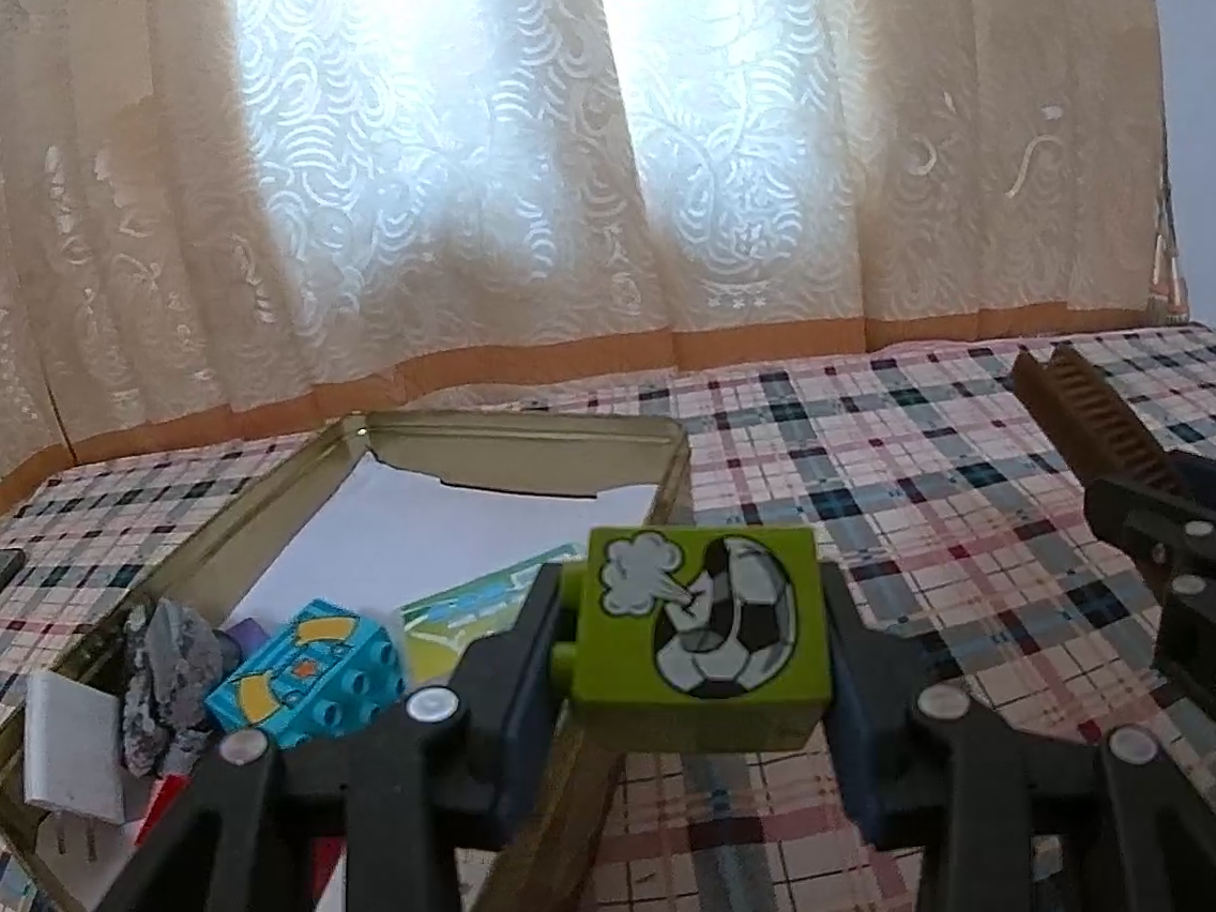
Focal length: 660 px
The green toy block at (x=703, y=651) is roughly 0.037 metres across.
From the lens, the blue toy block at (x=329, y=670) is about 0.177 metres away.
